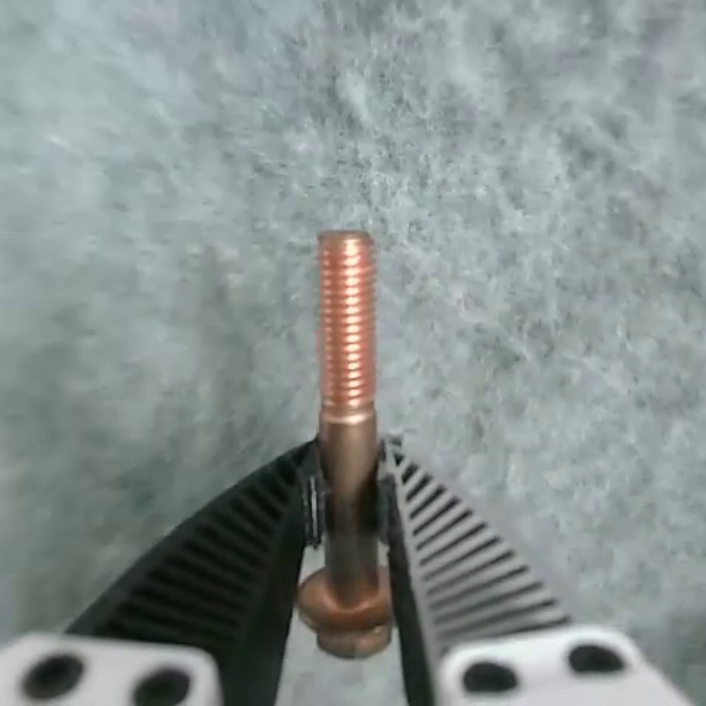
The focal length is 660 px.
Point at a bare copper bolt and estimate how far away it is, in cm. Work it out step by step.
Location: (344, 339)
Opposite edges: (344, 231), (344, 656)
Apparent size = 656 − 231 = 425 px
Actual size ≈ 7.9 cm
Distance from the camera = focal length × actual size ÷ apparent size = 660 × 7.9 ÷ 425 = 12.3 cm
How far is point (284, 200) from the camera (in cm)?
17.0
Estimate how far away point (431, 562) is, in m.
0.094
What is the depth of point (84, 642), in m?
0.075
